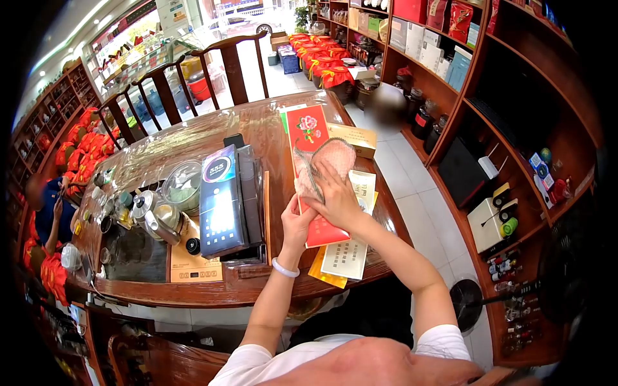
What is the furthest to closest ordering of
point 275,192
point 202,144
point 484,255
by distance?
point 484,255, point 202,144, point 275,192

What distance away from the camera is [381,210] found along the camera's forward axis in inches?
20.70

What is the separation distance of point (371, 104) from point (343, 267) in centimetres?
172.2

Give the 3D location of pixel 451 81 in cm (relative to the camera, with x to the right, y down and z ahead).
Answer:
(92.7, -71.5, 86.2)

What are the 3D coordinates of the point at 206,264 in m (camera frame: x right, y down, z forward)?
(-0.288, 0.205, 0.483)

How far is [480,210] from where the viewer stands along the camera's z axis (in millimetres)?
934

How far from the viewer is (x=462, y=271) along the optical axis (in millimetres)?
950

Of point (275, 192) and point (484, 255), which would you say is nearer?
point (275, 192)

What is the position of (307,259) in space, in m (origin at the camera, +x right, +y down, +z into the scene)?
(-0.001, 0.161, 0.460)

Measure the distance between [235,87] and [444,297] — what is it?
4.588ft

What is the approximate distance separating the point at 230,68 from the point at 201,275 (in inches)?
46.16

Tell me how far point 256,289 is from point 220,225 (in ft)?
0.627

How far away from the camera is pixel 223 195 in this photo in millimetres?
407

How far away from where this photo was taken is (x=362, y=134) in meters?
0.610

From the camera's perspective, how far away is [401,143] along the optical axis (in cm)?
154.7

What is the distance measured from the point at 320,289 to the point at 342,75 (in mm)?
1761

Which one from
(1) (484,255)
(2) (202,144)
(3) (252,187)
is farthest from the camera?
(1) (484,255)

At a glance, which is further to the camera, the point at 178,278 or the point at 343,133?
the point at 343,133

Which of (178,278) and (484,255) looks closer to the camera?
(178,278)

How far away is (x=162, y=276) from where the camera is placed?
1.459 ft

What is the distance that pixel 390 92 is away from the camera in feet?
4.932

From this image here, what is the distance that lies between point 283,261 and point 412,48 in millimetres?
1661

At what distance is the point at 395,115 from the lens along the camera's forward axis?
1.564 meters
